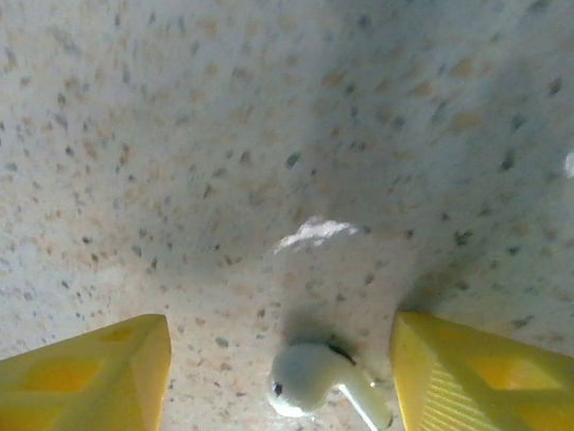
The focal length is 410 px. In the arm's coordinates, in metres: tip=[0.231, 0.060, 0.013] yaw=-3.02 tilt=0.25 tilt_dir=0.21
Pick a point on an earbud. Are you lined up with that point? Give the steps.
Earbud: at (308, 370)
Spot straight below the gripper: (284, 319)
Error right in the picture ≈ 0.007 m
Error up in the picture ≈ -0.007 m
Picture right, in the arm's axes = (cos(yaw), sin(yaw)) = (cos(-3.02), sin(-3.02)) = (-0.993, -0.121)
Picture up, in the arm's axes = (-sin(yaw), cos(yaw)) = (0.121, -0.993)
Move = error right · picture right + error up · picture up = 0.007 · (-0.993, -0.121) + (-0.007) · (0.121, -0.993) = (-0.008, 0.006) m
Target = tip + move = (0.231, 0.060) + (-0.008, 0.006) = (0.223, 0.066) m
Distance to move = √((-0.008)² + 0.006²) = 0.010 m
Lined up (within 0.02 m)? 0.010 < 0.02, so yes
